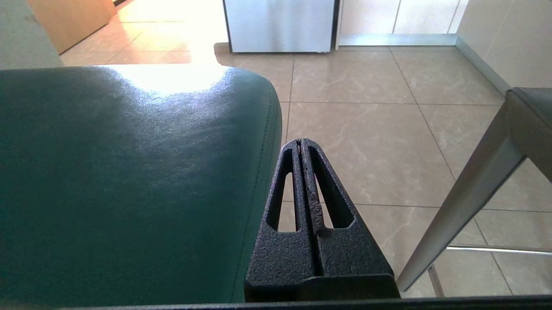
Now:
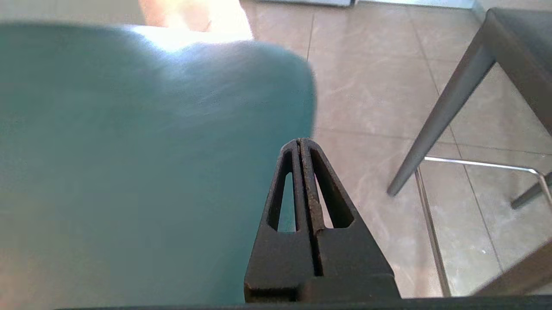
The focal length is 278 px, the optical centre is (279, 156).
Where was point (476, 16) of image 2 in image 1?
[463, 53]
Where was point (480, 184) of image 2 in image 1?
[509, 264]
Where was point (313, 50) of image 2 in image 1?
[295, 103]
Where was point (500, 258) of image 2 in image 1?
out of view
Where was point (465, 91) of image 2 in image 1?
[488, 188]
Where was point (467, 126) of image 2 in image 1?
hidden
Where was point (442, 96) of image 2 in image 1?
[455, 190]
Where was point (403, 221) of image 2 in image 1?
out of view
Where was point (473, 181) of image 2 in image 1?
[499, 260]
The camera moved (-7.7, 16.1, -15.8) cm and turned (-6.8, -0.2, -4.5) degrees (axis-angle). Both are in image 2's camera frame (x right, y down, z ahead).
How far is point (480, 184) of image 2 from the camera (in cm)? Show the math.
In image 1: (509, 264)
Lens distortion: small
With the camera's turn undone = (509, 264) rotated by (6.8, 0.2, 4.5) degrees = (494, 245)
Parallax in y = 245 - 184 = 61 px
Pixels from centre = 245 - 156 = 89 px
Depth = (focal length · move down - pixels from centre · move ahead) / parallax = (278 · 16.1 - 89 · (-15.8)) / 61 = (4475.8 - (-1406.2)) / 61 = 5882 / 61 = 96.4 cm
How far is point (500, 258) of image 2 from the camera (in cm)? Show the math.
In image 1: out of view, so can't triangulate
Depth ≈ 79.2 cm
